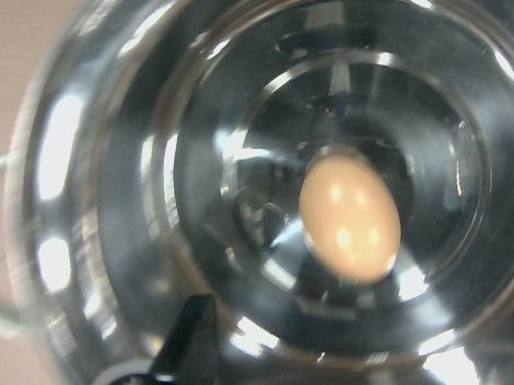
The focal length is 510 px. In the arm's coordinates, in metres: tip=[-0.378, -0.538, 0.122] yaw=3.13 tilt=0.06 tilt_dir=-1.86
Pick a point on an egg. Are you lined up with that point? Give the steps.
Egg: pixel (349, 212)
Where the gripper would land: (352, 242)
Gap right in the image ≈ -0.002 m
Gap up in the image ≈ 0.013 m
Image right, in the arm's axes = (cos(yaw), sin(yaw)) = (cos(3.13), sin(3.13)) = (-1.000, 0.012)
Image up, in the arm's axes = (-sin(yaw), cos(yaw)) = (-0.012, -1.000)
Move = gap right × image right + gap up × image up = -0.002 × (-1.000, 0.012) + 0.013 × (-0.012, -1.000) = (0.002, -0.013) m
New position = tip + move = (-0.378, -0.538) + (0.002, -0.013) = (-0.376, -0.551) m
Distance to move = √(0.002² + (-0.013)²) = 0.013 m
Lined up (within 0.02 m)? 0.013 < 0.02, so yes
